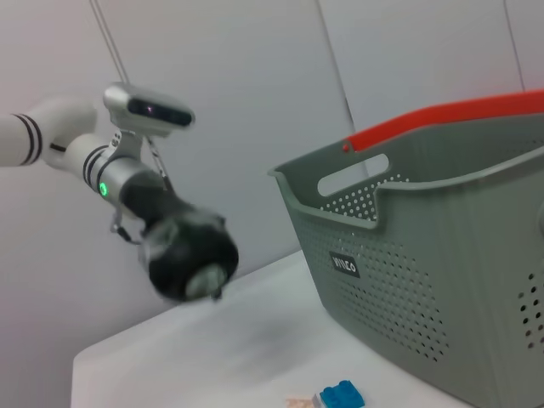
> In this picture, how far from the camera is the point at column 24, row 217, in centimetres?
81.7
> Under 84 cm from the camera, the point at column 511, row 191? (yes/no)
yes
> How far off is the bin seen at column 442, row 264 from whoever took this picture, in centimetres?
36.5
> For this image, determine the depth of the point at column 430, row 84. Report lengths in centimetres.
73.4
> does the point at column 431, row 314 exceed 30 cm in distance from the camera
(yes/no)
yes
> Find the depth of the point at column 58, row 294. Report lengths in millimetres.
849
